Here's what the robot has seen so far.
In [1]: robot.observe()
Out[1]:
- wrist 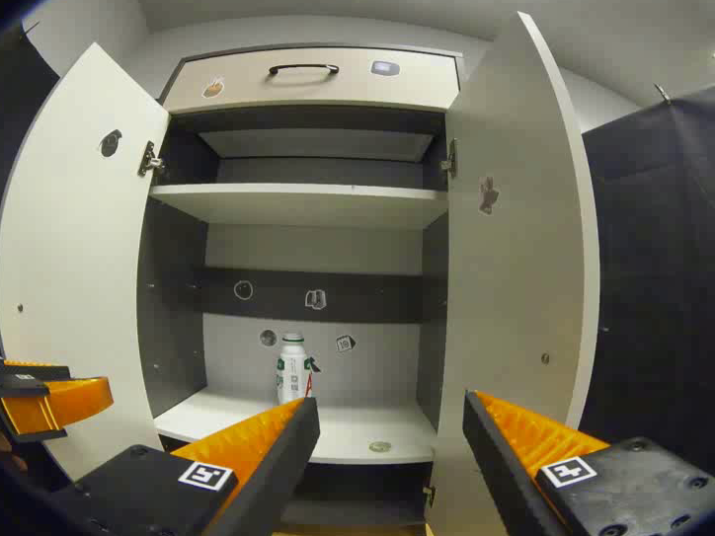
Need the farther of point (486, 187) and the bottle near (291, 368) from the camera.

The bottle near (291, 368).

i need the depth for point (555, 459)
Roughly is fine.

0.07m.

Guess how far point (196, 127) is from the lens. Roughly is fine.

0.47m.

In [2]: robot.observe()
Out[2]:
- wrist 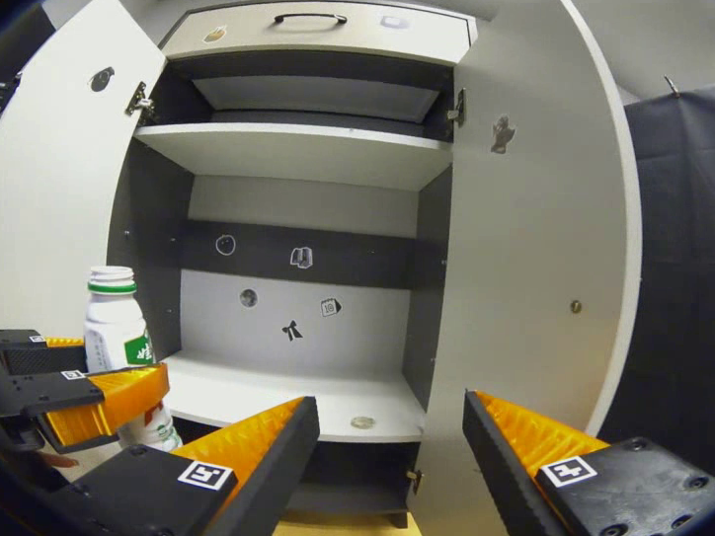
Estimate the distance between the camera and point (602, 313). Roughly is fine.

0.13m.

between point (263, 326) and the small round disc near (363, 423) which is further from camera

Point (263, 326).

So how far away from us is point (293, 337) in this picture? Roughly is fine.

0.60m.

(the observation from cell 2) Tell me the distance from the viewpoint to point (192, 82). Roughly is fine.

0.43m.

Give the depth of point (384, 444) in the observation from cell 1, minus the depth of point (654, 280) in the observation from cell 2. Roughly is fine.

-0.19m.

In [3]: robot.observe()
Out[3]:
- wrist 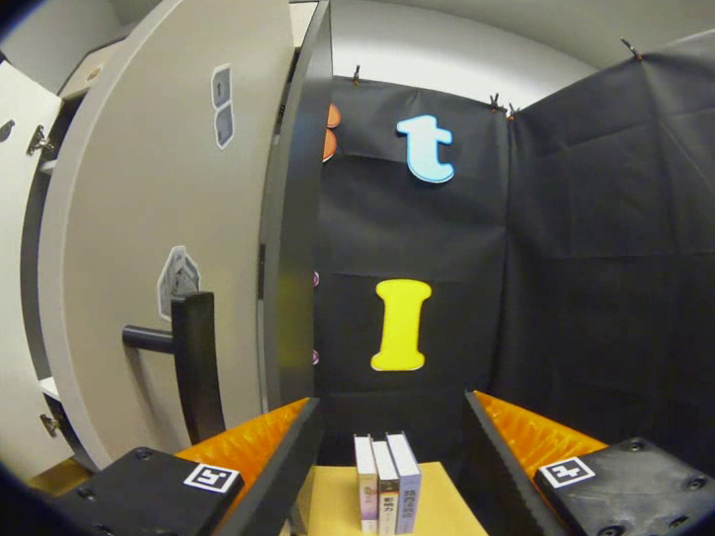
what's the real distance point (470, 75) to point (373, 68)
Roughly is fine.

0.46m.

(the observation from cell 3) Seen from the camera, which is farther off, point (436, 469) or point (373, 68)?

Point (373, 68).

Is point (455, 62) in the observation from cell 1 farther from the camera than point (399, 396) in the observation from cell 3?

No.

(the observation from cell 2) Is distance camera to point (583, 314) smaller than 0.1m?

No.

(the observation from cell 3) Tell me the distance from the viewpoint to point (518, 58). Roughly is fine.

1.17m.

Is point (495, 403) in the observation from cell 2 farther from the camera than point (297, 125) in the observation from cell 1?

No.

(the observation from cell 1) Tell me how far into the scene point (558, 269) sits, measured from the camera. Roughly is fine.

0.18m.

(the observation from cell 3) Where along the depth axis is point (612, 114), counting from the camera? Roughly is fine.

0.56m.

